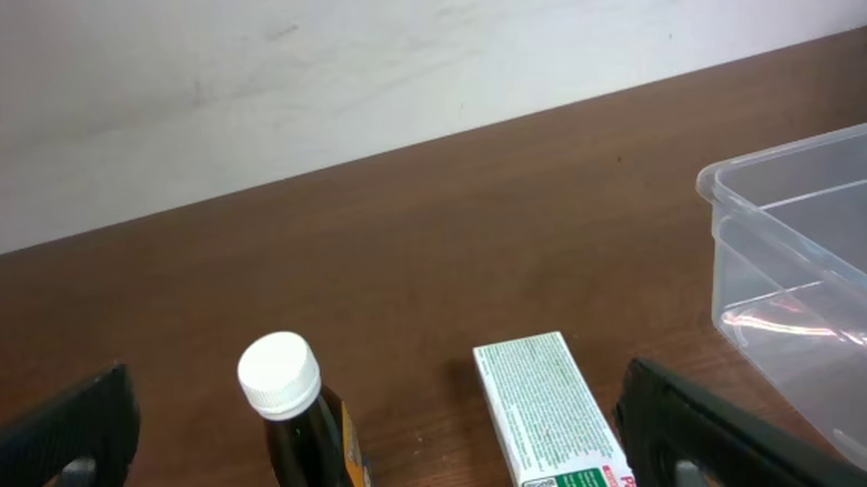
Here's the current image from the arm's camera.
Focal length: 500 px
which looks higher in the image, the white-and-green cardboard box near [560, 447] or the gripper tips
In the image, the gripper tips appear higher than the white-and-green cardboard box near [560, 447].
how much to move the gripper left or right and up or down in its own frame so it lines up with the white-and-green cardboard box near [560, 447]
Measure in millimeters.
To center the white-and-green cardboard box near [560, 447] on the tool axis, the gripper moves 83 mm to the right and 126 mm down.
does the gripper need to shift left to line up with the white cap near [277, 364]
yes
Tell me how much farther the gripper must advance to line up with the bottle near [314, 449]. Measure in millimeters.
Along the tool axis, the bottle near [314, 449] sits beyond the tool tip by 57 mm.
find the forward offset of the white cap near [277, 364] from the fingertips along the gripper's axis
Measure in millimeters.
Only counting the approach direction, the white cap near [277, 364] is forward of the fingertip plane by 62 mm.
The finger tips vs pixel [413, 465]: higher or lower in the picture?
In the picture, the finger tips appear higher than pixel [413, 465].
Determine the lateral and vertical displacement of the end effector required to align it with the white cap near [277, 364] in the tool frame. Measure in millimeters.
To center the white cap near [277, 364] on the tool axis, the gripper moves 36 mm to the left and 52 mm down.
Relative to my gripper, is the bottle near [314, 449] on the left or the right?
The lateral correction needed for the bottle near [314, 449] is to the left.
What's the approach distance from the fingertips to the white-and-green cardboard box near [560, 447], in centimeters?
The fingertips would draw level with the white-and-green cardboard box near [560, 447] after a forward move of 8.7 cm.
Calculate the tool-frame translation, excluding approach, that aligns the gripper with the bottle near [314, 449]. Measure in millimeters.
In the gripper's frame, pointing the fingers straight at the bottle near [314, 449] calls for a shift of 25 mm to the left and 90 mm down.
